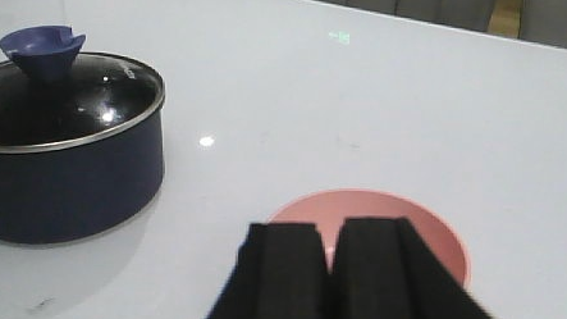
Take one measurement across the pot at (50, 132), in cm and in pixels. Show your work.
True size ≈ 17.8 cm
Edge pixels: (1, 239), (86, 53)
Apparent size = √((86 − 1)² + (239 − 53)²) = 205 px
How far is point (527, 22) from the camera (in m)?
1.225
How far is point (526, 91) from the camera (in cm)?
75.7
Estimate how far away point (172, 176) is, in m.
0.565
